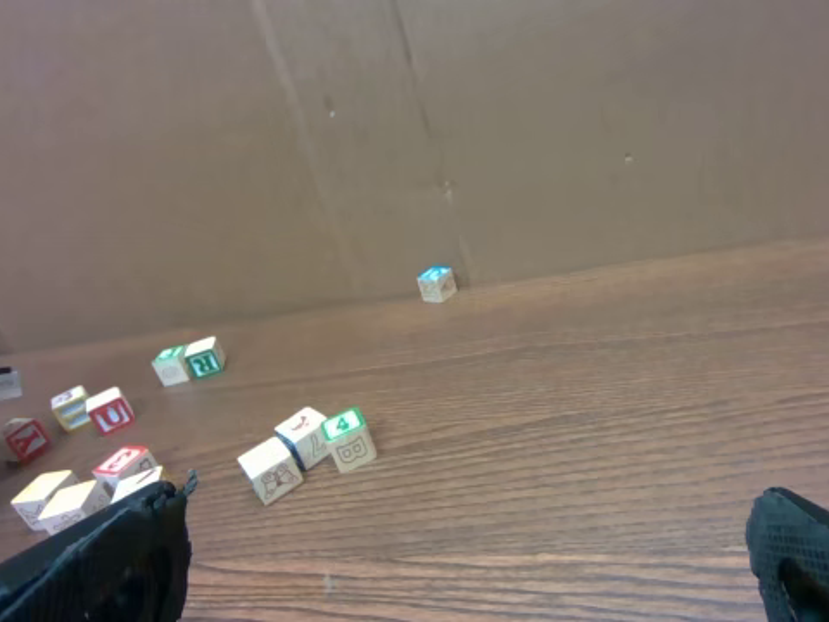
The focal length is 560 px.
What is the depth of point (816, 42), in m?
0.48
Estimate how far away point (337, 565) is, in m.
0.33
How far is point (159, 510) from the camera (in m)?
0.08
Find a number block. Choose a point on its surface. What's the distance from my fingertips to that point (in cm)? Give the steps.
Where the fingertips would meet: at (480, 514), depth ≈ 9.5 cm
Number block: at (346, 434), depth ≈ 39.5 cm
Forward = object depth − fingertip depth = 39.5 − 9.5 = 30.0 cm
Right of the fingertips ≈ -9.6 cm
Down from the fingertips ≈ 5.4 cm
Total distance = √(forward² + right² + down²) = √(30.0² + (-9.6)² + 5.4²) = 32.0 cm
